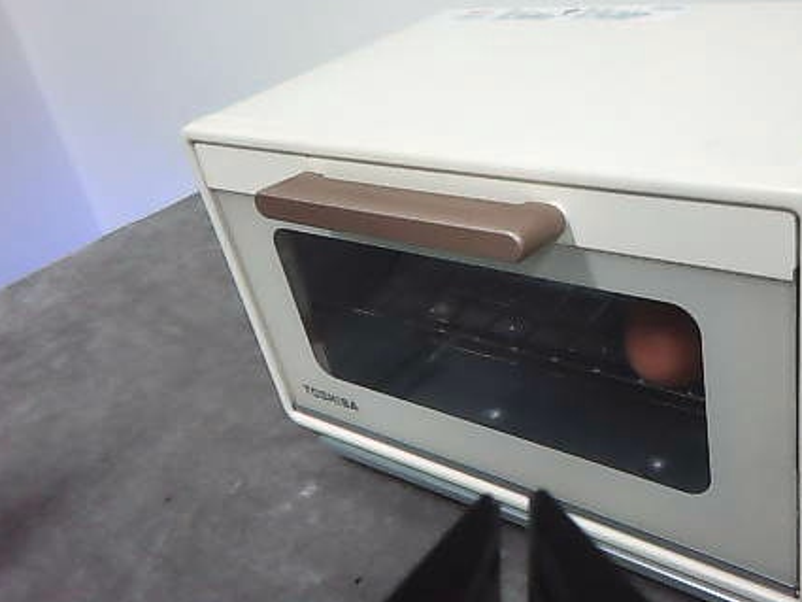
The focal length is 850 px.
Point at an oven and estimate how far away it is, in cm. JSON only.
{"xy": [646, 108], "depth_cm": 31.8}
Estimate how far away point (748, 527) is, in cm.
32.3
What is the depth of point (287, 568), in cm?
43.1
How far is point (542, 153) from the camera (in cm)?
29.8
